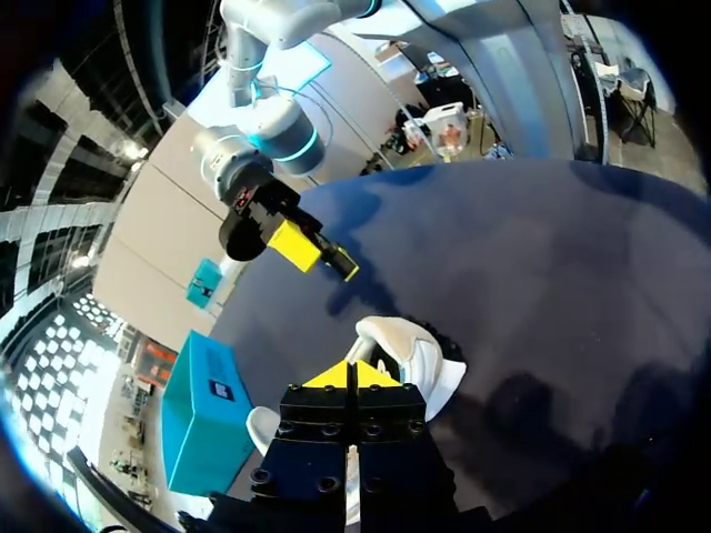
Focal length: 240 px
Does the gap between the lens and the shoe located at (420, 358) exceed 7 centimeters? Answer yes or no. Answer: Yes.
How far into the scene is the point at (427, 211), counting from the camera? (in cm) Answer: The camera is 38.8 centimeters from the point at (427, 211).
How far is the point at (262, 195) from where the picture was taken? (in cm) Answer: Maybe 20.2 centimeters.
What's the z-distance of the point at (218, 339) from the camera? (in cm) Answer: About 73.8 centimeters.
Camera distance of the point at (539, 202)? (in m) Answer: 0.241 meters from the camera.
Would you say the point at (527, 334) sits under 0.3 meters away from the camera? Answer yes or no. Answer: Yes.
